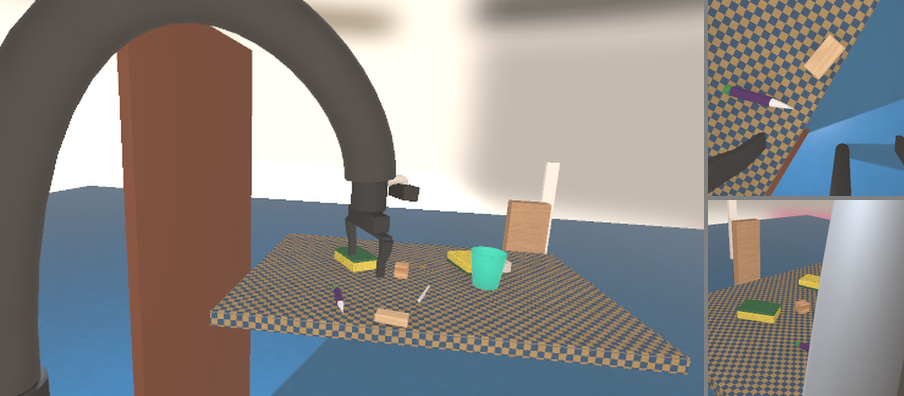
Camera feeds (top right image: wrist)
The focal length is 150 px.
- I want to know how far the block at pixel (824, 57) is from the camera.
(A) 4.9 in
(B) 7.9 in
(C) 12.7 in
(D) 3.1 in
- B
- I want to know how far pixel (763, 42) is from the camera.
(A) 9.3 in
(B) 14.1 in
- A
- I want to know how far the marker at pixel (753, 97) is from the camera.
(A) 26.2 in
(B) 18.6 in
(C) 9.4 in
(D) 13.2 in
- C
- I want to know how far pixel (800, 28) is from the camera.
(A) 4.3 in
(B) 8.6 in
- B
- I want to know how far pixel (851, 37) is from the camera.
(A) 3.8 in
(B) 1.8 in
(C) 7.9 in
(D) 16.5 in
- C
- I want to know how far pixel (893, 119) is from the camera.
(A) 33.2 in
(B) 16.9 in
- A
